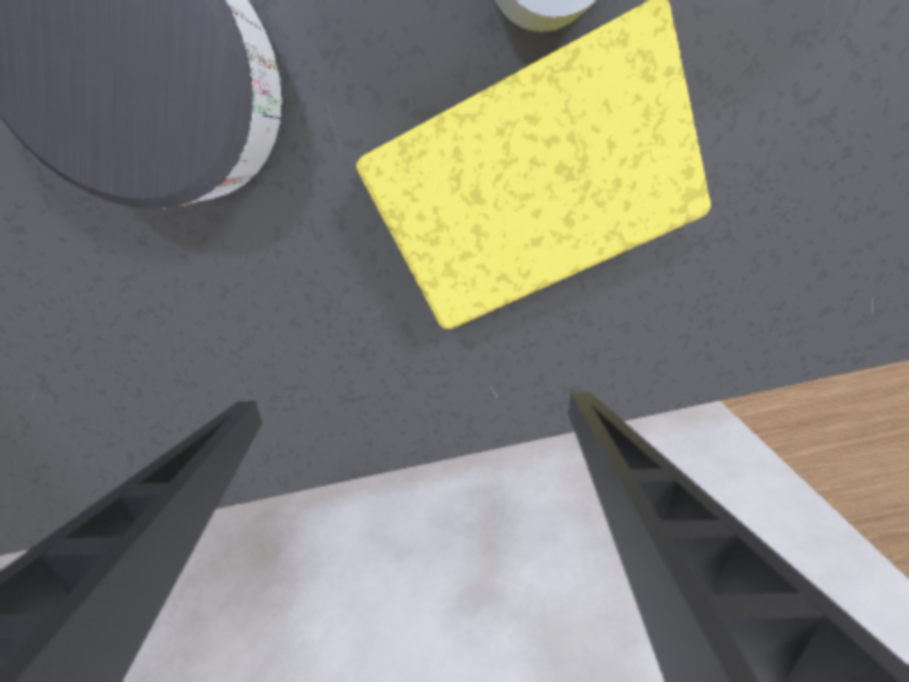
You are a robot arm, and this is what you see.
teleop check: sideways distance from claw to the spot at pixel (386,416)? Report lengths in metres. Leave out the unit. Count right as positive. -0.026
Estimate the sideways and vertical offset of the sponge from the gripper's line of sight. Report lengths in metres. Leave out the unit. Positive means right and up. 0.042, 0.045
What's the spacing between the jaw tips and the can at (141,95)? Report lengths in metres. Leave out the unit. 0.131
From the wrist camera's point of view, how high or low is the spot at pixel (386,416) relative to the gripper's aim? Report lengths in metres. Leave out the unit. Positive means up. -0.080
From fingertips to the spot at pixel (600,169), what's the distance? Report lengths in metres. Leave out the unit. 0.109
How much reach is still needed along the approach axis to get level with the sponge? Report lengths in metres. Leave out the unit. 0.078
